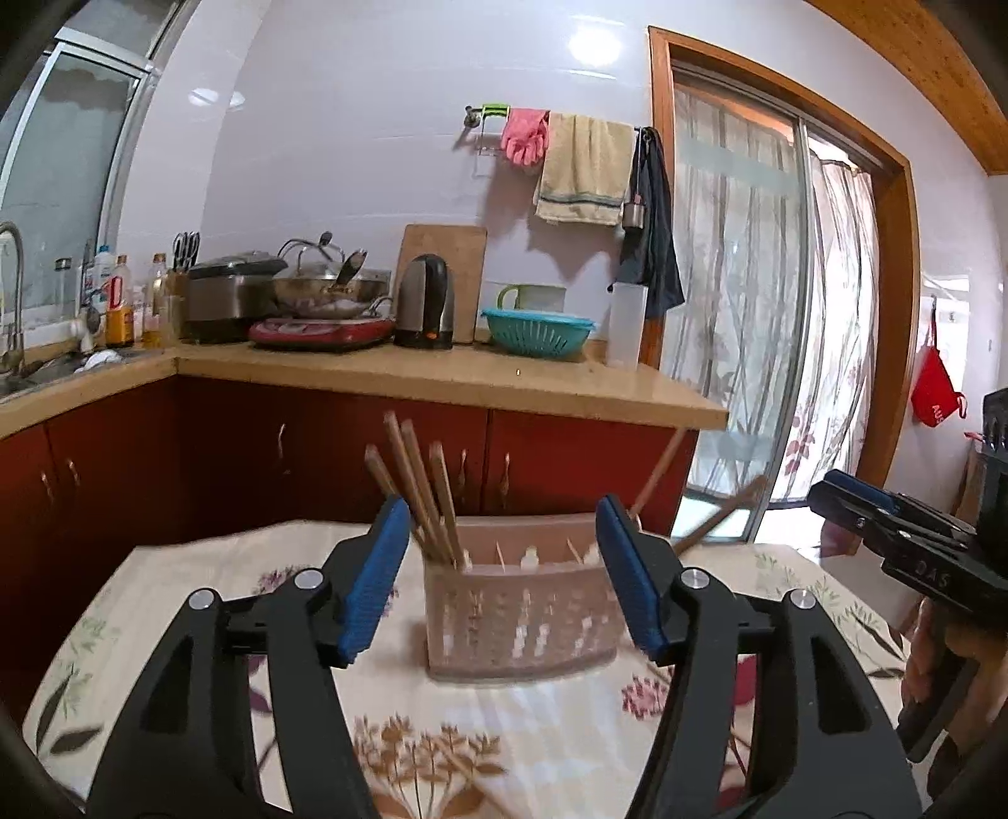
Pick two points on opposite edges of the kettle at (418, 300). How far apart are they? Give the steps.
Real size ~ 14.1 cm
Edges: (396, 299), (454, 303)
Apparent size = sqrt((454 - 396)**2 + (303 - 299)**2) = 58 px
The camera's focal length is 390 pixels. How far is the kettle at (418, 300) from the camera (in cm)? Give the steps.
Distance from the camera = focal length * real size / apparent size = 390 * 14.1 / 58 = 94.8 cm
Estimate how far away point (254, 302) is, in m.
0.839
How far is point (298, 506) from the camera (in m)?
0.702
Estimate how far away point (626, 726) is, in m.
0.234
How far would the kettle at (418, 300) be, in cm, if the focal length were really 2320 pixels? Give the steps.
Distance from the camera = focal length * real size / apparent size = 2320 * 14.1 / 58 = 564.0 cm
